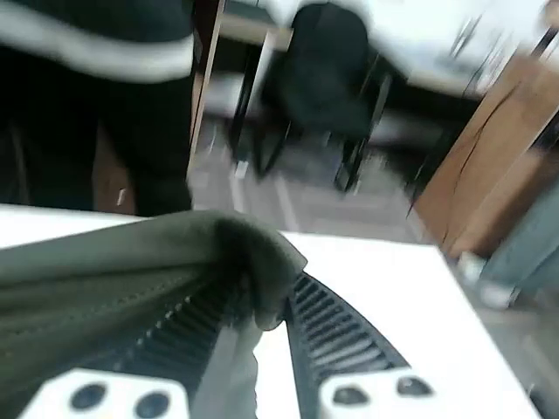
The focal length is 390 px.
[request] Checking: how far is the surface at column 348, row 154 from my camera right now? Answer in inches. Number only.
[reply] 78.5
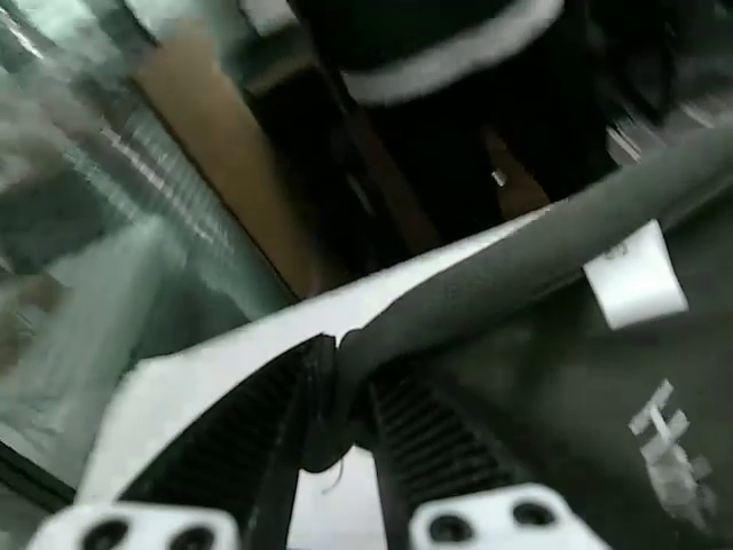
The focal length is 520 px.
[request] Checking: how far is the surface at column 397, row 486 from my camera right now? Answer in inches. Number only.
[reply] 3.3
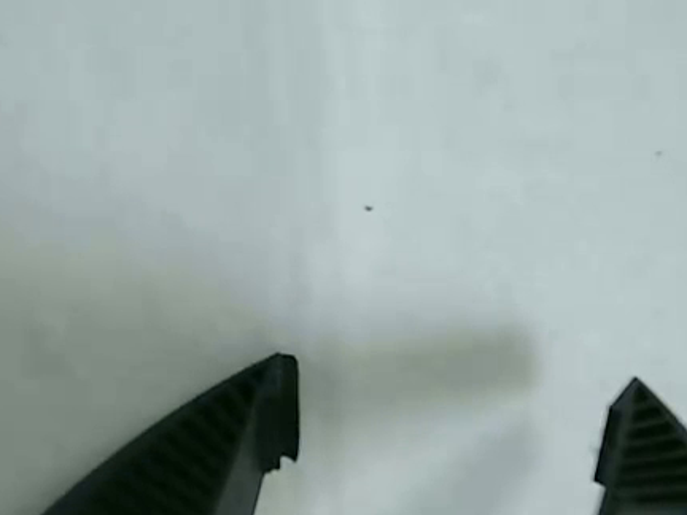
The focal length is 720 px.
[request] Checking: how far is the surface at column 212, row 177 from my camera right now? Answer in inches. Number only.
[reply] 4.8
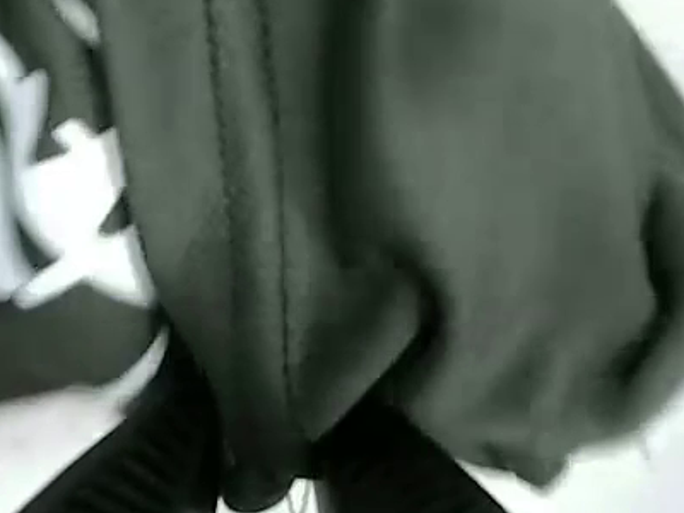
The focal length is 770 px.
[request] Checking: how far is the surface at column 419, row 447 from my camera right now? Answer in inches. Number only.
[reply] 4.3
